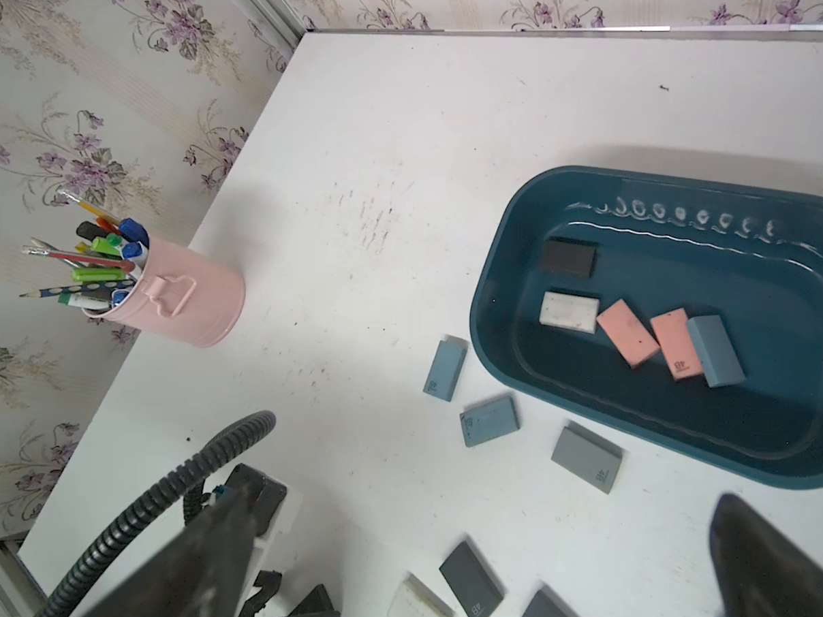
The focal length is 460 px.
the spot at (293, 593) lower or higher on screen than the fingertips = lower
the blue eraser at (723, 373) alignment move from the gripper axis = right by 16.7 centimeters, down by 11.3 centimeters
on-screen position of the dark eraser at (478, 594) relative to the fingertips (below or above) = below
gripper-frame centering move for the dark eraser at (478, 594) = right by 0.3 centimeters, down by 25.3 centimeters
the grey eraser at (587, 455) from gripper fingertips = 26.1 centimeters
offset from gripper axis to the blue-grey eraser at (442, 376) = left by 2.7 centimeters, down by 17.1 centimeters
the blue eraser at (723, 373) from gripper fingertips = 27.2 centimeters
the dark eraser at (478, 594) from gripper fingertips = 28.3 centimeters
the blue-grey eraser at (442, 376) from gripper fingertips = 30.2 centimeters
